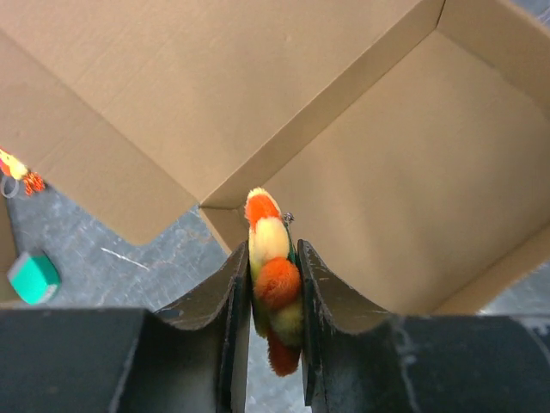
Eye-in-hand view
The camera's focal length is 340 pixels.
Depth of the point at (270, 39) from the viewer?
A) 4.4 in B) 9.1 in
B
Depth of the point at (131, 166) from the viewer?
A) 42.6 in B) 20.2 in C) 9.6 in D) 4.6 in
C
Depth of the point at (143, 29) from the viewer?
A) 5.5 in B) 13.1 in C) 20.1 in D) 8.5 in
D
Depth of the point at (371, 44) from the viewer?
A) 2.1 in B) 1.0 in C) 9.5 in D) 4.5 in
C
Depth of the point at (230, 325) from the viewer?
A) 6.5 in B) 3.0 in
B
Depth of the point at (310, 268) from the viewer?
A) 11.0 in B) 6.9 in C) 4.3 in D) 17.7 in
C
